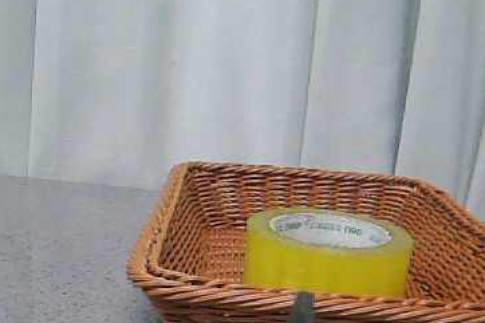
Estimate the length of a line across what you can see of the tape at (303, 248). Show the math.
Actual span ≈ 10.3 cm
Edges: (247, 243), (410, 257)
Apparent span = √((410 − 247)² + (257 − 243)²) = 164 px
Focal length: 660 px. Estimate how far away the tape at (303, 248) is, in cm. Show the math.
Distance from the camera = focal length × actual span ÷ apparent span = 660 × 10.3 ÷ 164 = 41.5 cm
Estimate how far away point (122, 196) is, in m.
0.747
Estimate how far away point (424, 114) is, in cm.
77.3
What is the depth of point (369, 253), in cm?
39.6
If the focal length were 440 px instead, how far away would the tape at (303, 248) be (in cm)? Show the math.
Distance from the camera = focal length × actual span ÷ apparent span = 440 × 10.3 ÷ 164 = 27.6 cm
